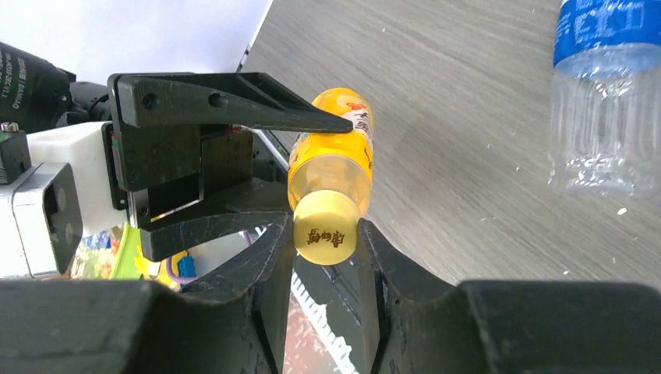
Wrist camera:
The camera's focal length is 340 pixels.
What's the z-distance of point (73, 111) from the camera? Round it. Reply in plain English.

The camera is 21 centimeters from point (73, 111).

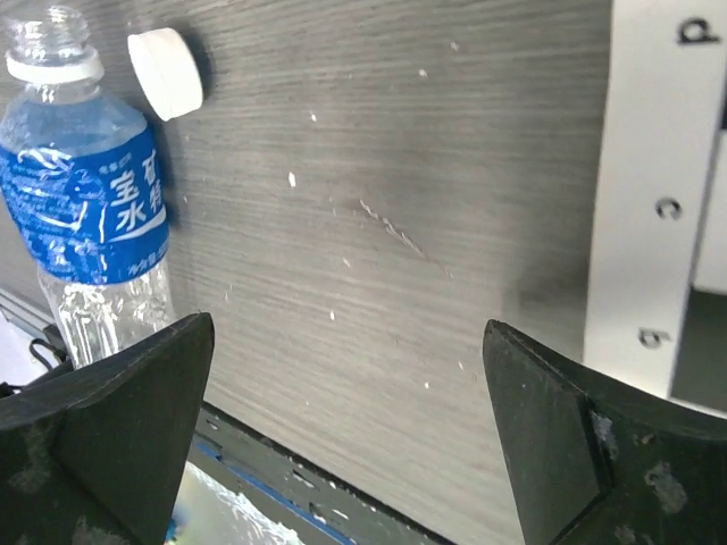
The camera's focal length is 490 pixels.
What's the z-distance of point (156, 240) from the camera? Round it. Reply in plain English.

The camera is 24 centimeters from point (156, 240).

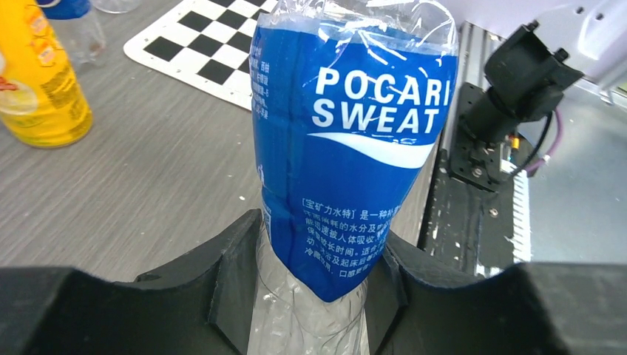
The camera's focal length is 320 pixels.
What's the z-distance of point (18, 25) from the camera? Round it. Reply in plain English.

The camera is 23 centimeters from point (18, 25).

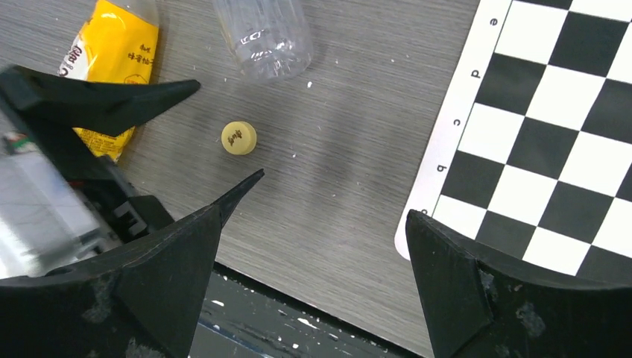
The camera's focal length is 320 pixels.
What's the z-distance of point (168, 288) from the camera? Round it. Reply in plain English.

The camera is 10 centimeters from point (168, 288).

